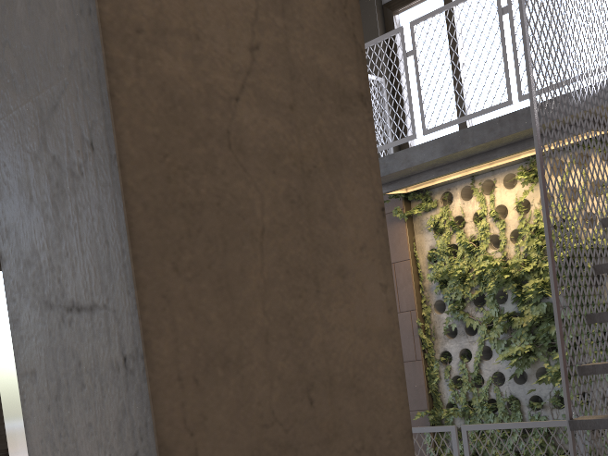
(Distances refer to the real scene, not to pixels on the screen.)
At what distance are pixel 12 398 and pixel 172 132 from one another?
316 inches

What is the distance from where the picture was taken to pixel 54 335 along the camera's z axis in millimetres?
1138

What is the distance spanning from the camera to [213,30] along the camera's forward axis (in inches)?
47.2

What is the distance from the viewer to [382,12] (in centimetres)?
869

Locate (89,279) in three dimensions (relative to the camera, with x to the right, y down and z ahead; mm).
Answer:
(-282, 68, 1076)

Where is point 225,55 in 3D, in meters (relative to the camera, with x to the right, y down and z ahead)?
(-0.11, -0.23, 1.21)

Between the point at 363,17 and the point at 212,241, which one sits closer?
the point at 212,241

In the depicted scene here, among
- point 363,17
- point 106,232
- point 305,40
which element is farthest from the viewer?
point 363,17

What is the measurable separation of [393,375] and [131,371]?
496mm

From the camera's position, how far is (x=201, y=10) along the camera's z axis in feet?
3.90

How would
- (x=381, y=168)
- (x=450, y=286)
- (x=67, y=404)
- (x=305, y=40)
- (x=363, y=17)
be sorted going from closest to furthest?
(x=67, y=404), (x=305, y=40), (x=381, y=168), (x=450, y=286), (x=363, y=17)

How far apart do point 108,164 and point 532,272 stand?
6.73 m

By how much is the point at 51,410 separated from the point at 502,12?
6077 millimetres

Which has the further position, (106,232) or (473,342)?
(473,342)

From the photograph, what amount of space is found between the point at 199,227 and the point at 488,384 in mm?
6923

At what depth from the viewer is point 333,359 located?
124 cm

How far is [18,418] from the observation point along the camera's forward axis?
27.4 feet

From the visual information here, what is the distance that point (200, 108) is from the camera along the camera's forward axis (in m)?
1.15

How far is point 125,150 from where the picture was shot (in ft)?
3.42

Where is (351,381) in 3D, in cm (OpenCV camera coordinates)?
(7, 24, 126)

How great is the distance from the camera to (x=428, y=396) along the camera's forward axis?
26.1 feet

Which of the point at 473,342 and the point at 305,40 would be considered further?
the point at 473,342

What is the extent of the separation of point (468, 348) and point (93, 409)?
7.03 m
